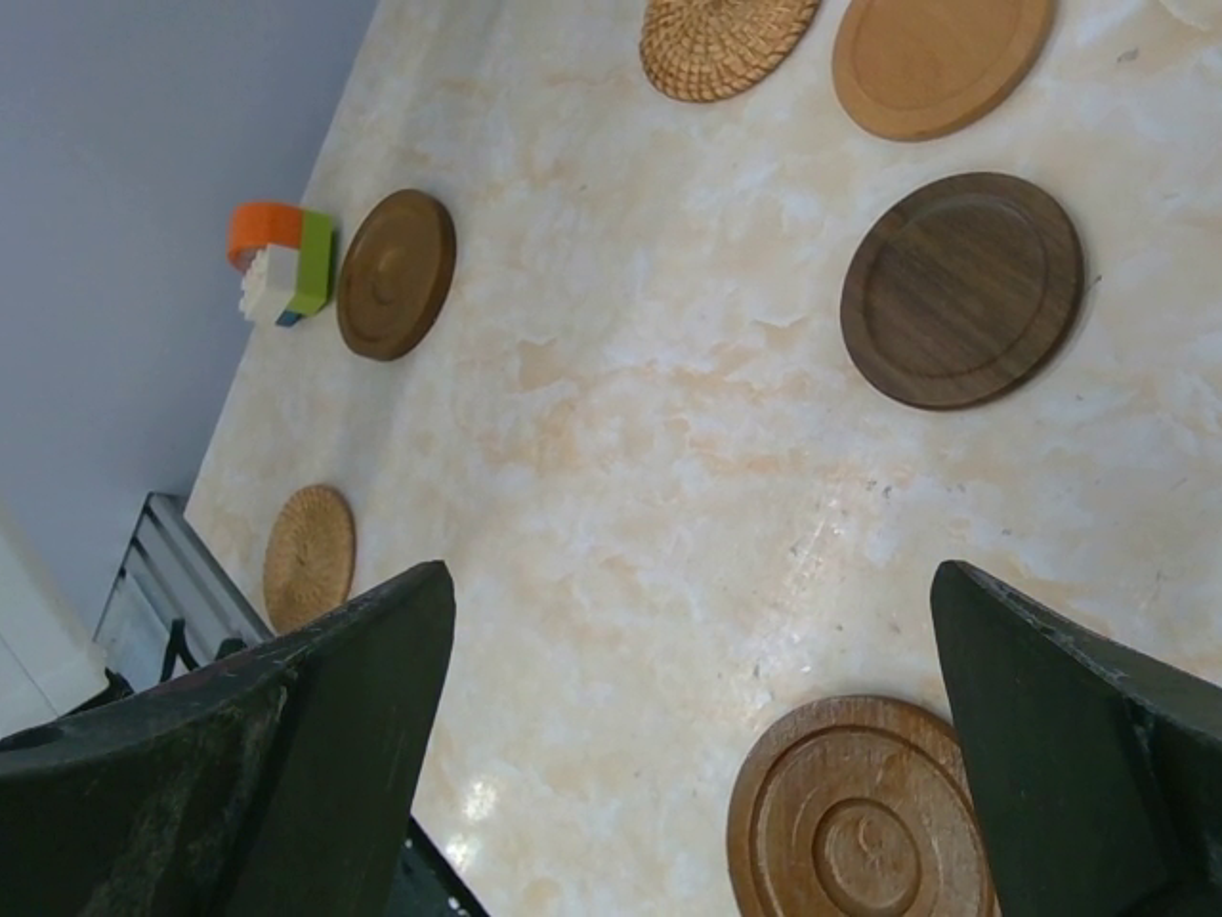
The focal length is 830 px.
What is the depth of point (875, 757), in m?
0.288
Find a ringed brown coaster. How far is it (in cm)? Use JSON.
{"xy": [965, 285], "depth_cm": 30.0}
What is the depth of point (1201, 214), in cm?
26.3
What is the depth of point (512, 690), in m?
0.406
